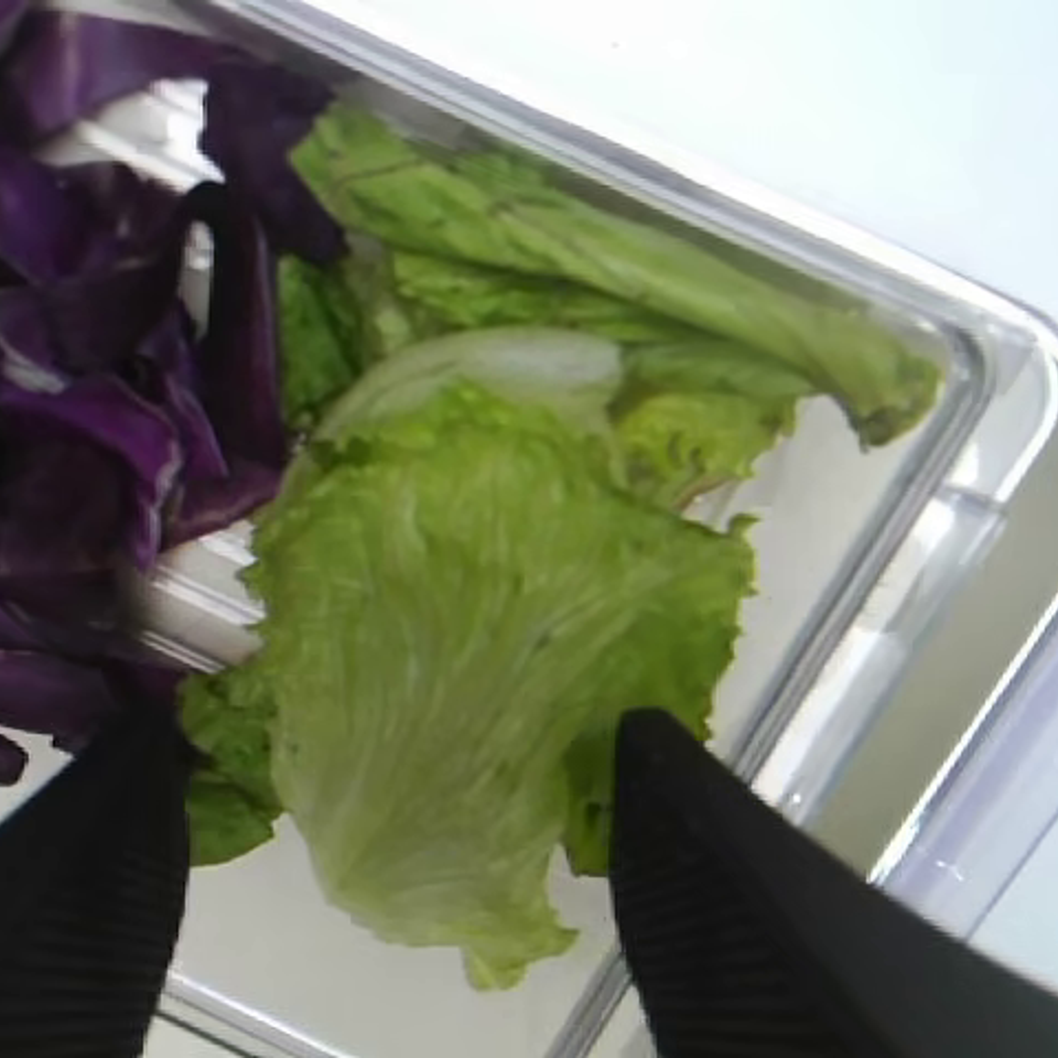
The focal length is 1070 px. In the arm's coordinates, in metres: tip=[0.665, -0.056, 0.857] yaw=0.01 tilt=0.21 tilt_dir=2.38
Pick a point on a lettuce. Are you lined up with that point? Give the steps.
Lettuce: pixel (483, 640)
Spot straight below the gripper: (427, 692)
Offset right in the picture ≈ 0.007 m
Offset up in the picture ≈ 0.008 m
Picture right, in the arm's axes = (cos(yaw), sin(yaw)) = (cos(0.01), sin(0.01)) = (1.000, 0.010)
Picture up, in the arm's axes = (-sin(yaw), cos(yaw)) = (-0.010, 1.000)
Move = offset right * picture right + offset up * picture up = 0.007 * (1.000, 0.010) + 0.008 * (-0.010, 1.000) = (0.007, 0.008) m
Target = tip + move = (0.665, -0.056) + (0.007, 0.008) = (0.672, -0.048) m
Length of the move = sqrt(0.007^2 + 0.008^2) = 0.011 m
Lined up (within 0.02 m)? 0.011 < 0.02, so yes
